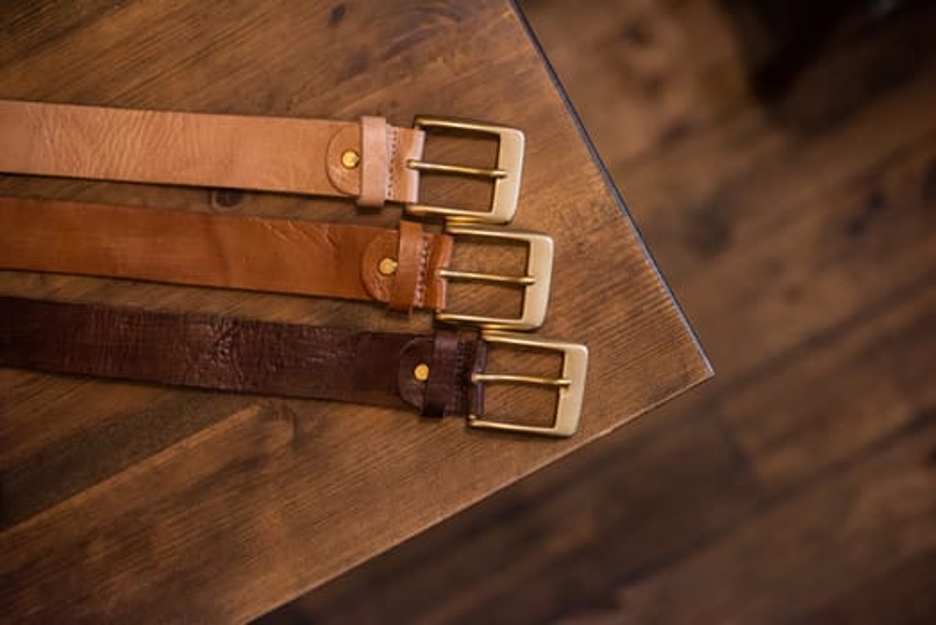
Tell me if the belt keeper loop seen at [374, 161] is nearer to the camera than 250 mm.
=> No
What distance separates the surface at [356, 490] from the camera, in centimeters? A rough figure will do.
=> 58 cm
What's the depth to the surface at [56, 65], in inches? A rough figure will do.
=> 23 in
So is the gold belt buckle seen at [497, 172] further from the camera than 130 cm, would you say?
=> No
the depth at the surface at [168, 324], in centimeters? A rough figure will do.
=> 58 cm
